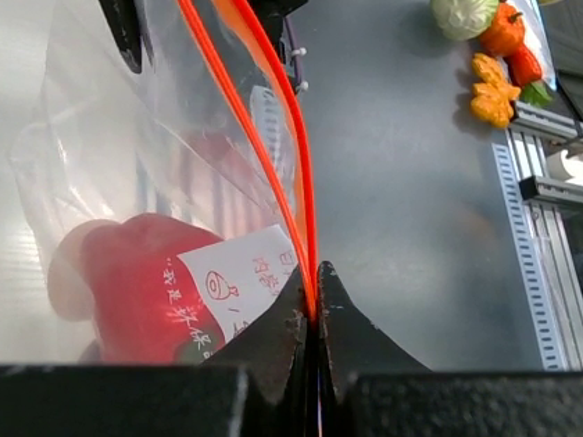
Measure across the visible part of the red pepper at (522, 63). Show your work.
True size ≈ 5.4 cm
Opposite edges: (517, 50), (530, 82)
Apparent size = √((530 − 517)² + (82 − 50)²) = 35 px
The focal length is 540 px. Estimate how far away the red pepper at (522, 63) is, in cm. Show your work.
Depth = focal length × true size / apparent size = 540 × 5.4 / 35 = 83.3 cm
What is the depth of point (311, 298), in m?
0.117
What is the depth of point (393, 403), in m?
0.033
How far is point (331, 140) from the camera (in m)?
0.590
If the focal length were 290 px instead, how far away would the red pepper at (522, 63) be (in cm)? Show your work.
Depth = focal length × true size / apparent size = 290 × 5.4 / 35 = 44.7 cm
